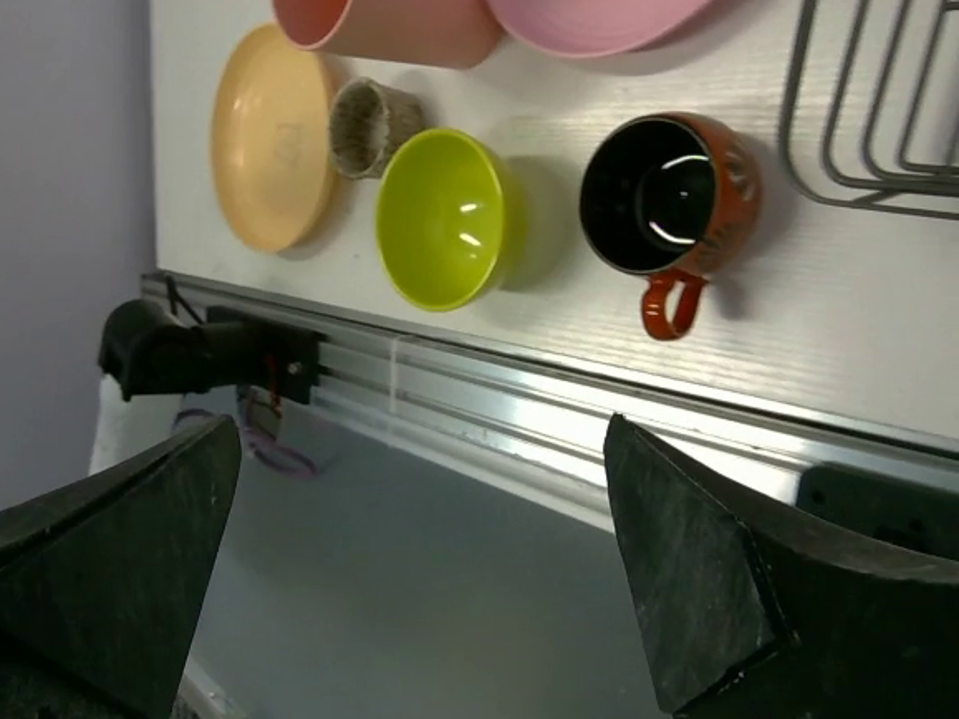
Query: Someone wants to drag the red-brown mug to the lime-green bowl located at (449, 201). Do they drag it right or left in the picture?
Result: left
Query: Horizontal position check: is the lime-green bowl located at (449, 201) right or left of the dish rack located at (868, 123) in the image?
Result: left
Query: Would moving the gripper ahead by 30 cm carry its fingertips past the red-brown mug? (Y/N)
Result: Y
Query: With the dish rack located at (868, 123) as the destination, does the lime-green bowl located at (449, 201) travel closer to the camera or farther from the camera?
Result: closer
